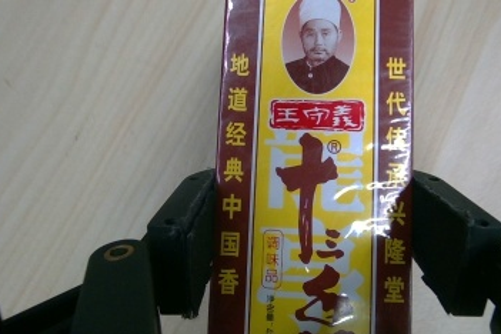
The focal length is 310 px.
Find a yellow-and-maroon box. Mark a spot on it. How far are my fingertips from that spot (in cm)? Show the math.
Where the fingertips would meet: at (309, 192), depth ~ 11.4 cm
Yellow-and-maroon box: at (310, 281), depth ~ 8.0 cm
Forward = object depth - fingertip depth = 8.0 - 11.4 = -3.4 cm
Right of the fingertips ~ -0.2 cm
Down from the fingertips ~ 2.1 cm
Straight-line distance = sqrt(forward**2 + right**2 + down**2) = sqrt((-3.4)**2 + (-0.2)**2 + 2.1**2) = 4.0 cm
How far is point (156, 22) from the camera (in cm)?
15.8
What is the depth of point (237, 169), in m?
0.083
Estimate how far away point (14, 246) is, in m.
0.147
